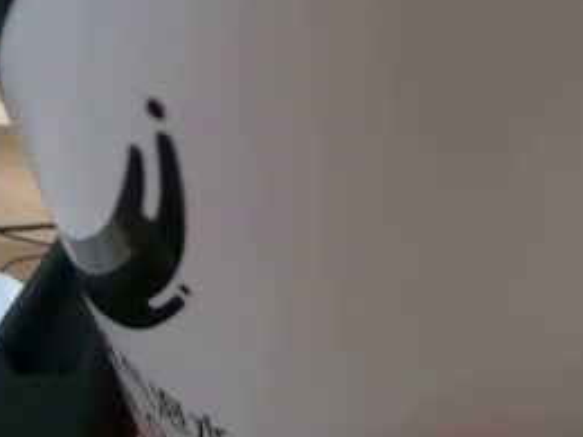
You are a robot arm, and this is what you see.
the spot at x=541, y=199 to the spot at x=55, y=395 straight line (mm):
54
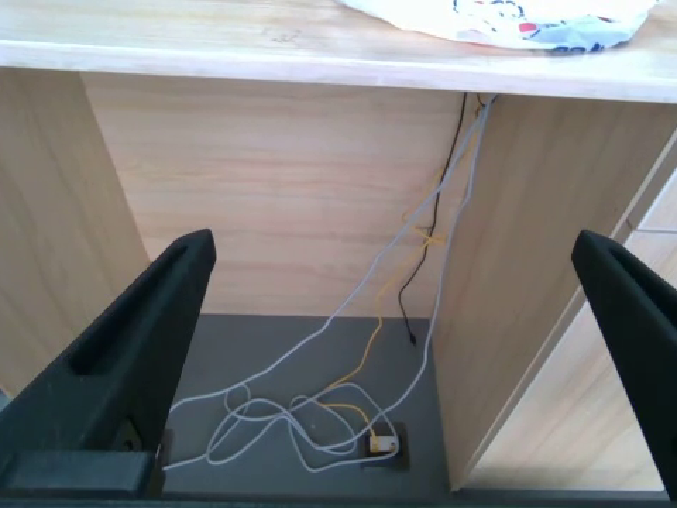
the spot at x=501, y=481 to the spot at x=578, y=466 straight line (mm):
154
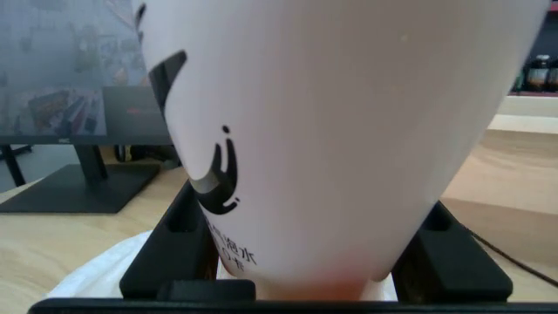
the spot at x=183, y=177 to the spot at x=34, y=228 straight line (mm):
254
